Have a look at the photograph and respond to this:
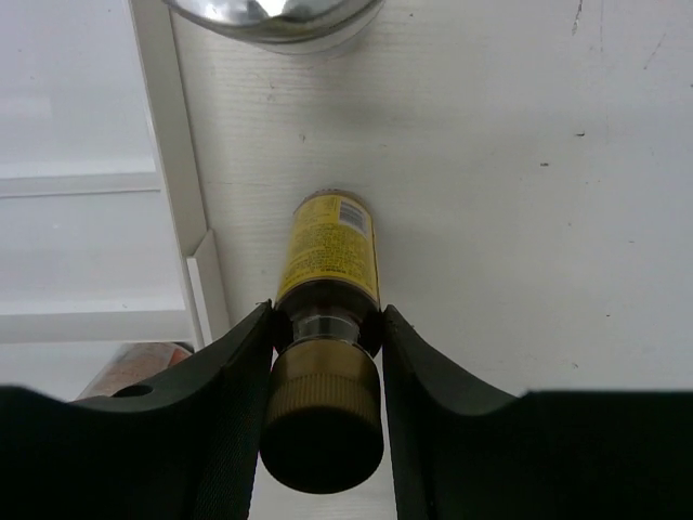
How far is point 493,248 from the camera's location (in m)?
0.243

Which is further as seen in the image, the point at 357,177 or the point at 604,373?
the point at 604,373

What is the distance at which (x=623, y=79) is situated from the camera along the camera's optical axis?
206mm

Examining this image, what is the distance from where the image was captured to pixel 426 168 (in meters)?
0.223

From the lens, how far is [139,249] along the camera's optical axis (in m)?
0.234

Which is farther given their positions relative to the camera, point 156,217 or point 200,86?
point 156,217

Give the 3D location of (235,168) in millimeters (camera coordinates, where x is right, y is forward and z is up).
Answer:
(-58, 222, 51)

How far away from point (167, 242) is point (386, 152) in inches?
5.04

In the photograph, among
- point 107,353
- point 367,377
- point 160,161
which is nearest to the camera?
point 367,377

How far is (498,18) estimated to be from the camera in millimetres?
195

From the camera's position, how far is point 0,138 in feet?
0.687

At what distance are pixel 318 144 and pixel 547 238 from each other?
139mm

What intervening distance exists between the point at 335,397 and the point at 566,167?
19.3 cm

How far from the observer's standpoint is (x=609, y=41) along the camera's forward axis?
0.652 ft

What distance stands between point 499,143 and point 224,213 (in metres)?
0.151

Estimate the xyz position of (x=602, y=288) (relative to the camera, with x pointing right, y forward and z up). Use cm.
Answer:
(15.5, 25.4, -1.3)

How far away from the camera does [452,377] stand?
0.086 meters

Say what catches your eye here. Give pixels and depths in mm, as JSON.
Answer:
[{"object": "tray", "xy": [162, 130], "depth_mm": 182}]
